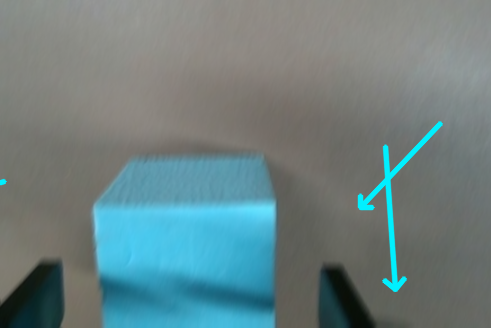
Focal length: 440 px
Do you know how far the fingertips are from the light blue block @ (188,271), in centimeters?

2.7cm

